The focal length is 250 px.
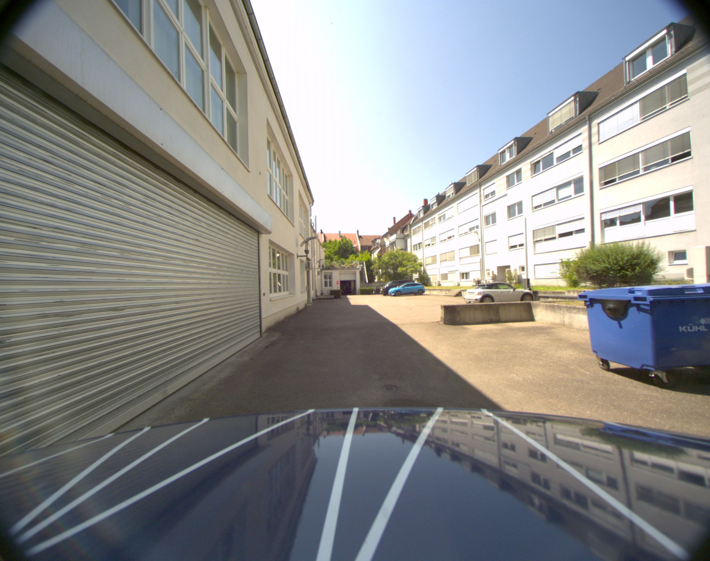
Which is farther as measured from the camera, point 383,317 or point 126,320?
point 383,317

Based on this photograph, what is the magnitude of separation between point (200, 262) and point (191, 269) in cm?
23

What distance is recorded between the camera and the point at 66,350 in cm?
229

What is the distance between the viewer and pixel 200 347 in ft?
14.5

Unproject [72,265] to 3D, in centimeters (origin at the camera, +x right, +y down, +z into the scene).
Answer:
(-267, -16, 234)

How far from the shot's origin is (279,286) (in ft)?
38.0

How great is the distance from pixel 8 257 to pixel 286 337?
625 centimetres

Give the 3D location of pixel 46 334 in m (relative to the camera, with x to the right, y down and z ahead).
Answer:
(-2.64, 0.44, 2.12)

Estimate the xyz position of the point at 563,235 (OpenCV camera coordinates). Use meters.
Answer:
(19.58, -4.50, 23.63)

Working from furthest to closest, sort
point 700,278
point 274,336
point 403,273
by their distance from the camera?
point 403,273
point 700,278
point 274,336

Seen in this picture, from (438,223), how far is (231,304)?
38.0 meters

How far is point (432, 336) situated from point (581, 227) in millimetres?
18856

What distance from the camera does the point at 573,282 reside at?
16.8 meters

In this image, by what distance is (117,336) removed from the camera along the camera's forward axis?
2786 millimetres

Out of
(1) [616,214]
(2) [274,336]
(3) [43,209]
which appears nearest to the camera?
(3) [43,209]

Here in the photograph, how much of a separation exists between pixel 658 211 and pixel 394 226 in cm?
4765

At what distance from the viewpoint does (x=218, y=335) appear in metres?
5.04

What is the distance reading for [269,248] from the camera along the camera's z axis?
10.0m

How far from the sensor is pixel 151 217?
10.8ft

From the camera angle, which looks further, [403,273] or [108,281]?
[403,273]

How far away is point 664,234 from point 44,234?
23.3m

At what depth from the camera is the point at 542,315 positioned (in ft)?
26.4
